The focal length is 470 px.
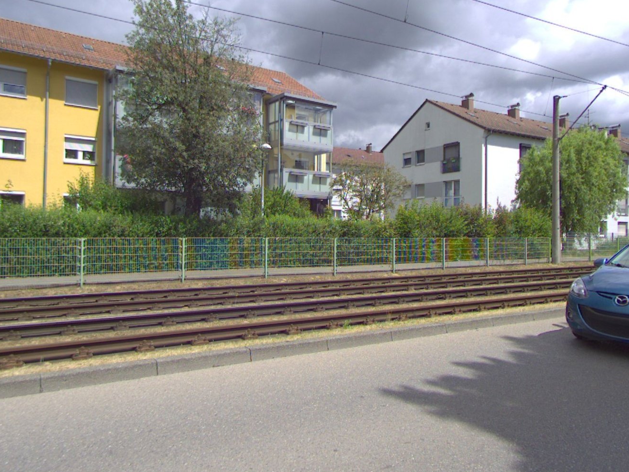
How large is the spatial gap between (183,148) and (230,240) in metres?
3.28

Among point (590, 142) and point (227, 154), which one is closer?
point (227, 154)

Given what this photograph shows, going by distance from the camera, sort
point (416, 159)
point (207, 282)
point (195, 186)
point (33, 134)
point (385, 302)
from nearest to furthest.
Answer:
1. point (385, 302)
2. point (207, 282)
3. point (195, 186)
4. point (33, 134)
5. point (416, 159)

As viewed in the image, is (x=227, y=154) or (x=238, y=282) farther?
(x=227, y=154)

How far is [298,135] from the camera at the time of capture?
2521cm

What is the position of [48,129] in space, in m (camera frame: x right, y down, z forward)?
(-12.02, -4.61, 20.34)

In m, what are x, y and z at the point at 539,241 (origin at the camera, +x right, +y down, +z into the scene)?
(11.41, 0.23, 24.73)

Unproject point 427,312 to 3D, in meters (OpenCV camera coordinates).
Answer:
(1.93, 1.27, 8.29)

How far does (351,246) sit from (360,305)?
20.8ft

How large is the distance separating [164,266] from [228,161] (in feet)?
12.3

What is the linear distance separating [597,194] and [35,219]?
3285cm

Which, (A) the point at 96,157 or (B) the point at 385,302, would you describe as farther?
(A) the point at 96,157

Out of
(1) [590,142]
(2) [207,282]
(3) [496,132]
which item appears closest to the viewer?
(2) [207,282]

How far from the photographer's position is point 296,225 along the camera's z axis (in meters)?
17.0

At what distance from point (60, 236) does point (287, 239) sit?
740cm

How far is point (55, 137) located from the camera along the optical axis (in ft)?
67.3

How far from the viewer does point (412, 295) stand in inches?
429

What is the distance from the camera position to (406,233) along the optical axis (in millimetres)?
19894

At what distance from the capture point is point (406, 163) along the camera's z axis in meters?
41.3

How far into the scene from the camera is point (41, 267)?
12485 mm

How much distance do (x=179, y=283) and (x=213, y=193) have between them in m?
4.62

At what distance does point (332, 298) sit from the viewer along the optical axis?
9.61 metres

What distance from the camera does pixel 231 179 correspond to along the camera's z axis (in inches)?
573
